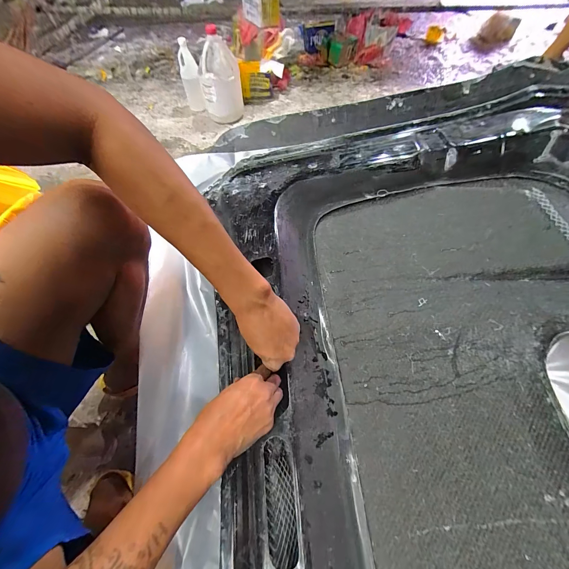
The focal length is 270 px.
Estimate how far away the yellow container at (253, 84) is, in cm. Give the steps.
Edge pixels: (241, 60), (247, 103)
Real size ~ 20.8 cm
Size in the image = sqrt((247 - 241)**2 + (103 - 60)**2) = 43 px
Distance from the camera = focal length * real size / size in the image = 270 * 20.8 / 43 = 130.6 cm
